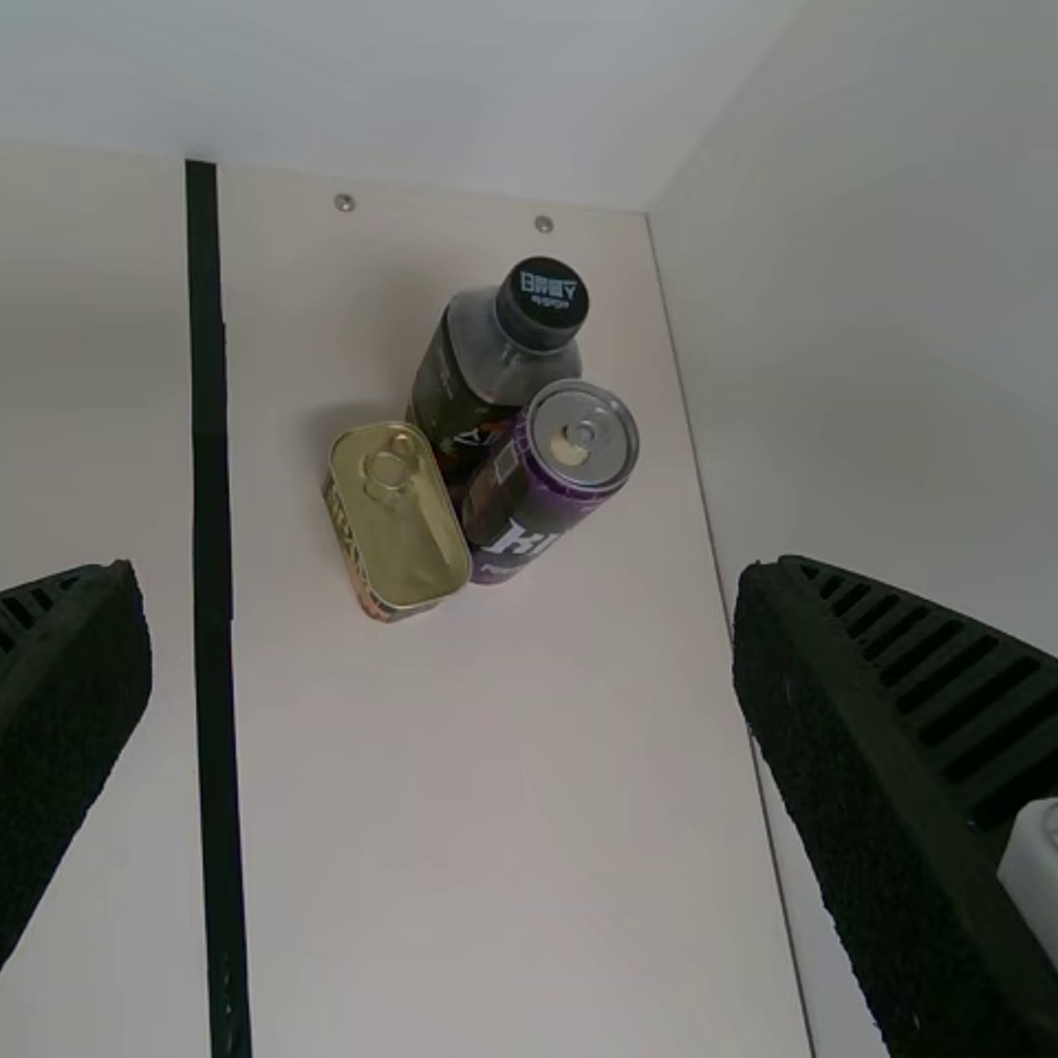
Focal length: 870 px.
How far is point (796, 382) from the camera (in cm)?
50.0
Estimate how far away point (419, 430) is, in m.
0.470
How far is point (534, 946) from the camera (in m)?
0.450
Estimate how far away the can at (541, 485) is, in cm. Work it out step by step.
Real size ~ 4.9 cm
Endpoints: (501, 445), (577, 521)
Size in the image = sqrt((577 - 501)**2 + (521 - 445)**2) = 107 px
Distance = focal length * real size / size in the image = 870 * 4.9 / 107 = 39.8 cm
